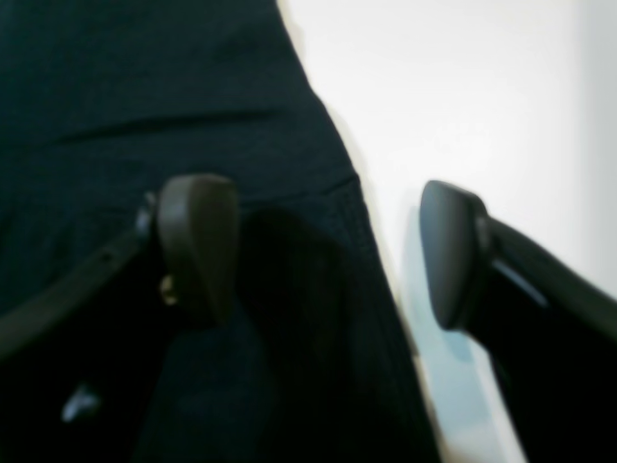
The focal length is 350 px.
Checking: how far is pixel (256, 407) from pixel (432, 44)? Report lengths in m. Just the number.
0.139
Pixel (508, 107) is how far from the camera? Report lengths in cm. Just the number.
12.2
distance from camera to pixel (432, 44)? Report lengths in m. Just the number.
0.131
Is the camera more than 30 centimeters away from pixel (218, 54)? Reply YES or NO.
NO.
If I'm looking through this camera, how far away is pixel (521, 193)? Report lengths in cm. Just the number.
11.6
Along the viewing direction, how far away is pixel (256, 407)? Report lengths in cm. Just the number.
10.0
